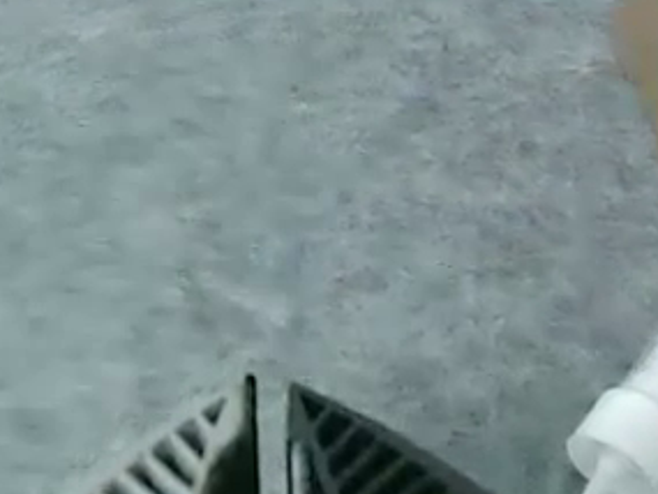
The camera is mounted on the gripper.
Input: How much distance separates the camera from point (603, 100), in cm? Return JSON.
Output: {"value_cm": 29.9}
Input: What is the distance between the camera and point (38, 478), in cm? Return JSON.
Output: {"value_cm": 25.3}
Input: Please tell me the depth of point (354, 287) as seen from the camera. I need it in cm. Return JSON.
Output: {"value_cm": 27.2}
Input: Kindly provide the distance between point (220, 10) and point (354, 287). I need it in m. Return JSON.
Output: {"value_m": 0.117}
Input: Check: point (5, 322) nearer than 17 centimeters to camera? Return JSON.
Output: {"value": false}
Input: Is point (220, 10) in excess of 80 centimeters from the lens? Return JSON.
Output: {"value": false}
